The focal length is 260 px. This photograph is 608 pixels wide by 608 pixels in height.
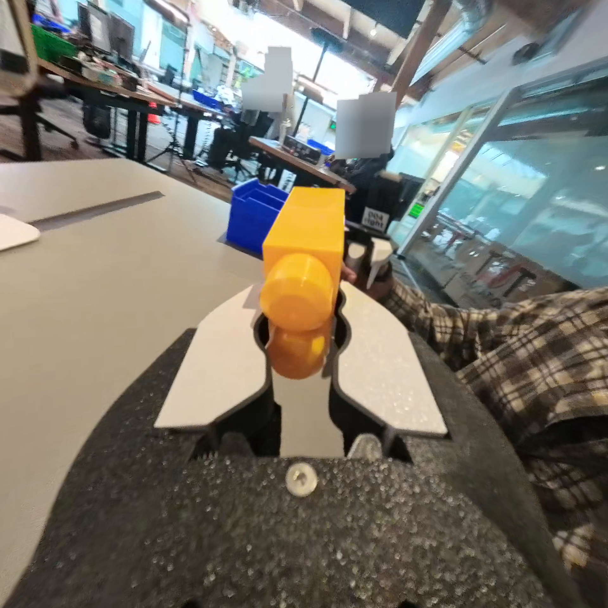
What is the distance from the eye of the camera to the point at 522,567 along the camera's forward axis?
4.0 cm

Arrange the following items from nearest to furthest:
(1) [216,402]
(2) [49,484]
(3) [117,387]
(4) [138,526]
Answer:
(4) [138,526] < (1) [216,402] < (2) [49,484] < (3) [117,387]

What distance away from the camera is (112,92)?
6.100 ft

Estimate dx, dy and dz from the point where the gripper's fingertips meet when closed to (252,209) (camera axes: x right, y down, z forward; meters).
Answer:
(-0.094, -0.164, 0.327)

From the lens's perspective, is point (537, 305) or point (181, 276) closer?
point (181, 276)

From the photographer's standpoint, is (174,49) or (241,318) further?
(174,49)

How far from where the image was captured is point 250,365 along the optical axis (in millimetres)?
78

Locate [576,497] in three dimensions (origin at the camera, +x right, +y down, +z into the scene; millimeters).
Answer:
(292, 208, 273)

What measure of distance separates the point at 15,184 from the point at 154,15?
589.9 cm

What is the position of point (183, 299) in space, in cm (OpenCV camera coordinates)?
(-16.2, -0.6, 34.1)

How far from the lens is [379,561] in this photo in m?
0.040

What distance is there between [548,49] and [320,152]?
3.035 m

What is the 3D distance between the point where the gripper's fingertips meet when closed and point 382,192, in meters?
0.297

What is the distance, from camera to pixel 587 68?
7.389 ft

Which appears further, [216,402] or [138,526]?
[216,402]

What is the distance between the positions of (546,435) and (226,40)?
7.118 metres

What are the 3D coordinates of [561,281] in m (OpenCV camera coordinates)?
(2.174, -0.186, 2.153)

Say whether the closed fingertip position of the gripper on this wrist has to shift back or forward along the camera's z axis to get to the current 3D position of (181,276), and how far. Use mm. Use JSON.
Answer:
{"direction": "forward", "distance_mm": 235}

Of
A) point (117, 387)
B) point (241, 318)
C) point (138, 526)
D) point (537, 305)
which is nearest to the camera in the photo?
point (138, 526)

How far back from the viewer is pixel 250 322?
0.096m

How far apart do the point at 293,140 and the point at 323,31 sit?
209.0cm

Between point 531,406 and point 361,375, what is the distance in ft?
1.294

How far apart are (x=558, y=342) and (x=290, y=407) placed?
0.371 metres

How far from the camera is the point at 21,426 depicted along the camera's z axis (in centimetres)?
17.5

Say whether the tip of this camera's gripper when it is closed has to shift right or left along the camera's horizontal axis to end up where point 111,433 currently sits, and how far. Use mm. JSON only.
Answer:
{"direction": "left", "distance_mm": 45}

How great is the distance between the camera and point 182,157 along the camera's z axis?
3.595m

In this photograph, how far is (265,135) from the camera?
3724 millimetres
